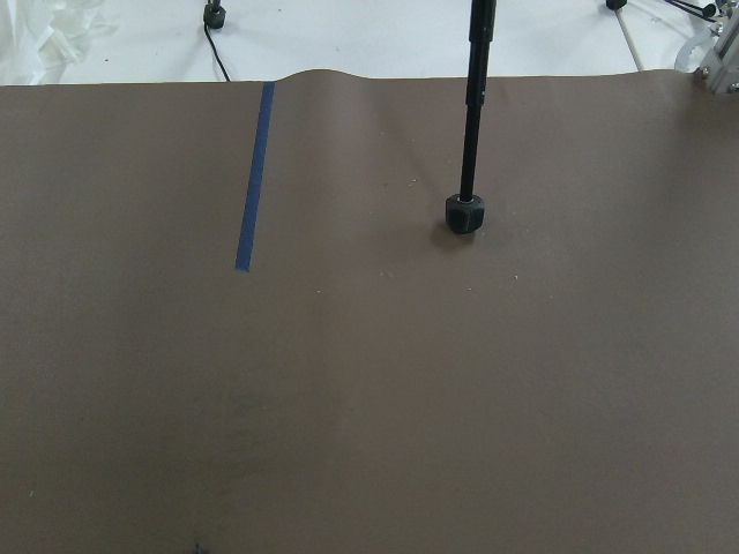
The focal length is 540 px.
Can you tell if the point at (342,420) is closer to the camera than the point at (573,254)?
yes
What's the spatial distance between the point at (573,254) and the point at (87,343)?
about 324mm
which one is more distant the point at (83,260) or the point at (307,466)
the point at (83,260)
